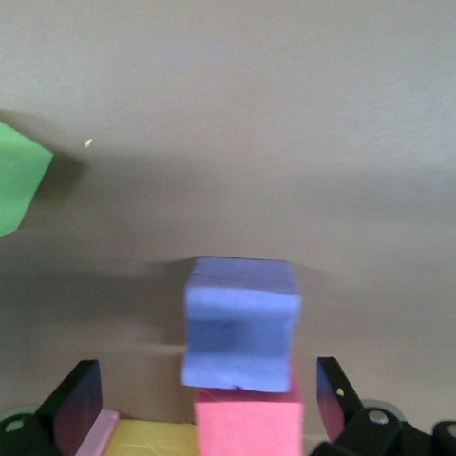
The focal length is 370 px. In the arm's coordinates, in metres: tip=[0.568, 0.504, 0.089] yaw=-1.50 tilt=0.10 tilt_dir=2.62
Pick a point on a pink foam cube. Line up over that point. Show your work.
Pink foam cube: pixel (247, 423)
Where the gripper would land: (215, 333)
Gap right in the picture ≈ 0.016 m
Gap up in the picture ≈ -0.055 m
Picture right, in the arm's axes = (cos(yaw), sin(yaw)) = (cos(-1.50), sin(-1.50)) = (0.071, -0.997)
Picture up, in the arm's axes = (-sin(yaw), cos(yaw)) = (0.997, 0.071)
Move = gap right · picture right + gap up · picture up = 0.016 · (0.071, -0.997) + (-0.055) · (0.997, 0.071) = (-0.054, -0.020) m
New position = tip + move = (0.568, 0.504) + (-0.054, -0.020) = (0.514, 0.484) m
Length of the move = √((-0.054)² + (-0.020)²) = 0.058 m
Already lined up (within 0.02 m)? 0.058 ≥ 0.02, so no
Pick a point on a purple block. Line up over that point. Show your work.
Purple block: pixel (243, 301)
Where the gripper would land: (215, 333)
Gap right in the picture ≈ 0.015 m
Gap up in the picture ≈ 0.017 m
Picture right, in the arm's axes = (cos(yaw), sin(yaw)) = (cos(-1.50), sin(-1.50)) = (0.071, -0.997)
Picture up, in the arm's axes = (-sin(yaw), cos(yaw)) = (0.997, 0.071)
Move = gap right · picture right + gap up · picture up = 0.015 · (0.071, -0.997) + 0.017 · (0.997, 0.071) = (0.018, -0.014) m
New position = tip + move = (0.568, 0.504) + (0.018, -0.014) = (0.586, 0.490) m
Length of the move = √(0.018² + (-0.014)²) = 0.023 m
Already lined up (within 0.02 m)? 0.023 ≥ 0.02, so no
